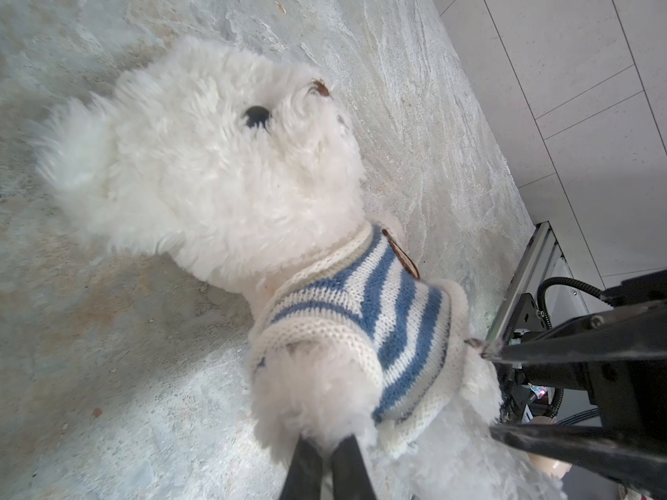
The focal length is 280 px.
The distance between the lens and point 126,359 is 14 centimetres.
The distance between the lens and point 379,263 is 14 centimetres.
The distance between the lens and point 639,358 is 10 centimetres.
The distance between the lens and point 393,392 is 12 centimetres.
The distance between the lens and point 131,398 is 14 centimetres.
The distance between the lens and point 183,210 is 11 centimetres.
